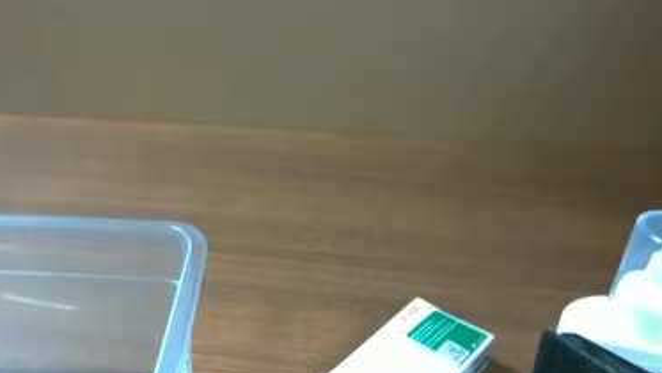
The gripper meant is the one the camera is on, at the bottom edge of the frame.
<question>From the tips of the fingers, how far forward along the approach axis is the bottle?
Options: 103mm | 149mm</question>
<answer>103mm</answer>
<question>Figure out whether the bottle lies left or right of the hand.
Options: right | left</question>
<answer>right</answer>
